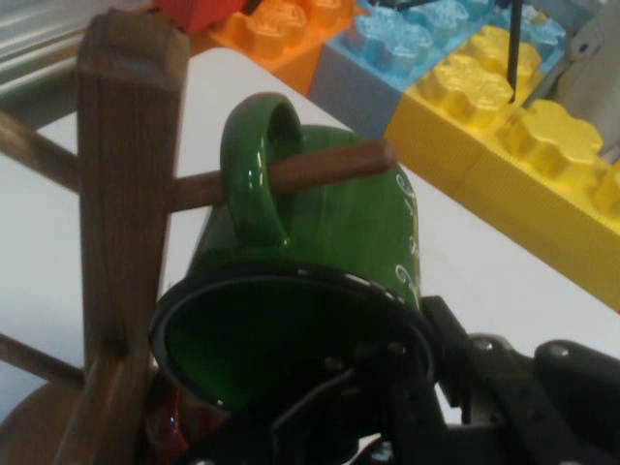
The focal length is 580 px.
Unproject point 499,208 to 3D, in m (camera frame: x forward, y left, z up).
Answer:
(0.966, -0.309, 0.038)

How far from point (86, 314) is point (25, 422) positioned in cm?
19.9

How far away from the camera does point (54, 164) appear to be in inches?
6.59

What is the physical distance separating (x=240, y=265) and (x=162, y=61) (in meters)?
0.051

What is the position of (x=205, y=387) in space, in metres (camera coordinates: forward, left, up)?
(0.191, 0.034, -0.051)

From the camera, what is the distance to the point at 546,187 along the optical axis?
2.958ft

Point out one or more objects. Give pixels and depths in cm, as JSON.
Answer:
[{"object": "rack", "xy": [126, 194], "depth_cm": 15.9}]

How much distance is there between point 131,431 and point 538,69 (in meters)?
1.068

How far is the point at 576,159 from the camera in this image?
0.886m

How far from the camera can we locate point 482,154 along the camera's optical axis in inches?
36.72

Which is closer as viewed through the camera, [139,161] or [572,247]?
[139,161]

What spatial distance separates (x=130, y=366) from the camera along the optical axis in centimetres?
21.4

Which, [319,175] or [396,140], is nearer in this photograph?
[319,175]

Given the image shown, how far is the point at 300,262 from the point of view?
14.2 centimetres

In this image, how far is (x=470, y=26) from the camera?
45.69 inches

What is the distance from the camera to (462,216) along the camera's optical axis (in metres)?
0.624

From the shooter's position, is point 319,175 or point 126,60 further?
point 319,175

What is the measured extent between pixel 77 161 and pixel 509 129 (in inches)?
35.13
